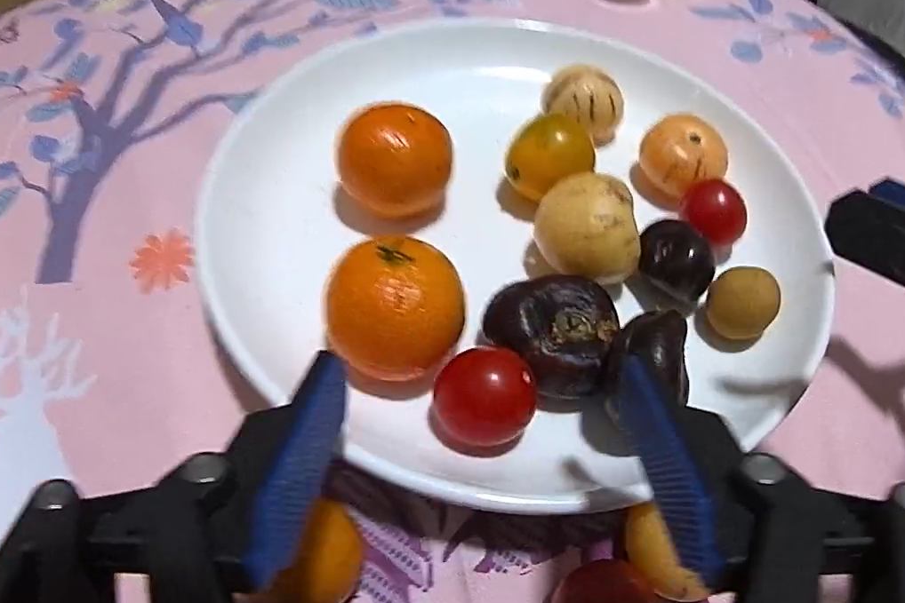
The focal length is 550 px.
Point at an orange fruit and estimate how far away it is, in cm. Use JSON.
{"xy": [394, 305], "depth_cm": 15.6}
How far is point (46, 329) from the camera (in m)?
0.178
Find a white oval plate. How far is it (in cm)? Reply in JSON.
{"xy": [270, 224], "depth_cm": 21.0}
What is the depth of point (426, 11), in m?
0.375
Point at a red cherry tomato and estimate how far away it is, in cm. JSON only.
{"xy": [483, 396], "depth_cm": 14.8}
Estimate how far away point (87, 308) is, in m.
0.188
